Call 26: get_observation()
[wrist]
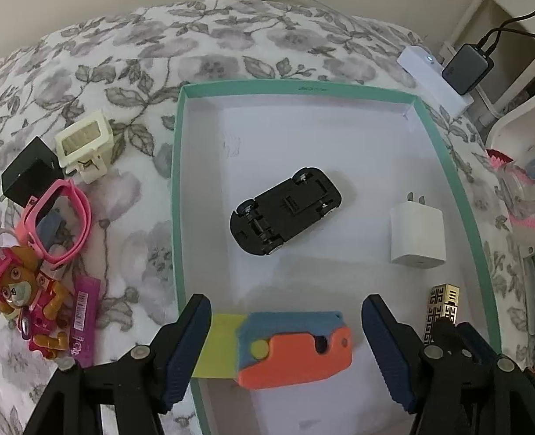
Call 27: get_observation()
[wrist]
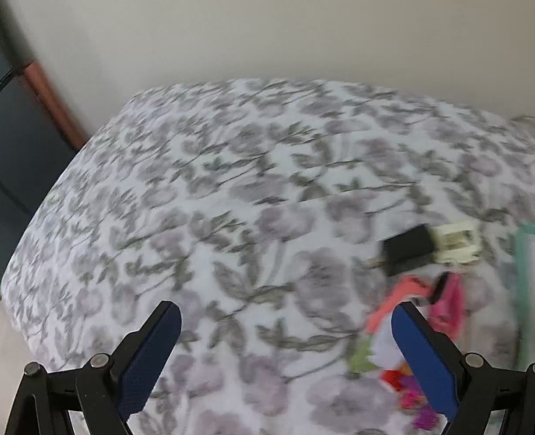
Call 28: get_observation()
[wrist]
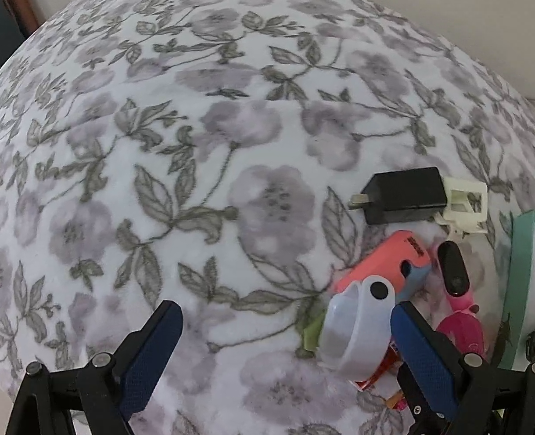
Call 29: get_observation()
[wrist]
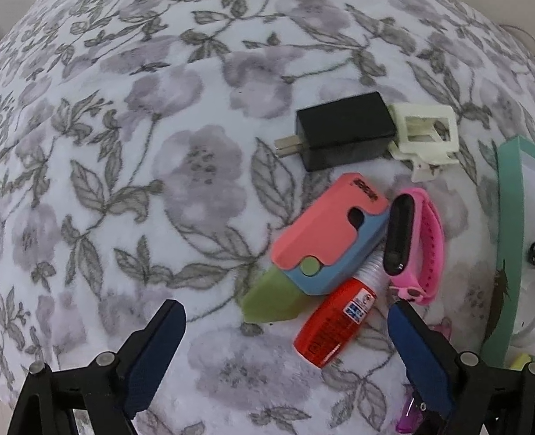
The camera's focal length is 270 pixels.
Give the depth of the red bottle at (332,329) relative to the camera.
It's 0.131 m away.
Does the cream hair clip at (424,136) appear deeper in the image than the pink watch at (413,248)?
Yes
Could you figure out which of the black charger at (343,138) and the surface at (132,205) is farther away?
The surface at (132,205), it's more distant.
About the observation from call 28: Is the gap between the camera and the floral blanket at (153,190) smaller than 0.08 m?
No
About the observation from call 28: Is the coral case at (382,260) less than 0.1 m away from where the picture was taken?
No
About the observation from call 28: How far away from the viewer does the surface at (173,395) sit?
That's 0.150 m.
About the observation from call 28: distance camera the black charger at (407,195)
Around 0.158 m.
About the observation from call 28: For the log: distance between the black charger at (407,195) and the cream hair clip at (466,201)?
That's roughly 0.074 m.
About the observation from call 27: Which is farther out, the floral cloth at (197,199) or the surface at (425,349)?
The floral cloth at (197,199) lies farther out.
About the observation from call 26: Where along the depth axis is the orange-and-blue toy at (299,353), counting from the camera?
It's 0.131 m away.
